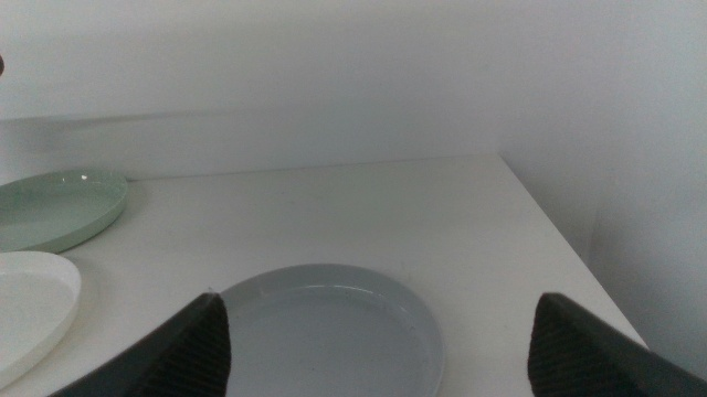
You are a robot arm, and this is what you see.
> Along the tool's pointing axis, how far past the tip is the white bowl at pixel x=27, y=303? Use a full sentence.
Along the tool axis, the white bowl at pixel x=27, y=303 sits beyond the tool tip by 25.9 cm.
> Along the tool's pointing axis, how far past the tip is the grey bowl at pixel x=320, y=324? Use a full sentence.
Along the tool axis, the grey bowl at pixel x=320, y=324 sits beyond the tool tip by 21.9 cm.
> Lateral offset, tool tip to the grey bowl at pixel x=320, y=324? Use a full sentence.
Laterally, the grey bowl at pixel x=320, y=324 lies away from the gripper tips by 3.2 cm to the left.
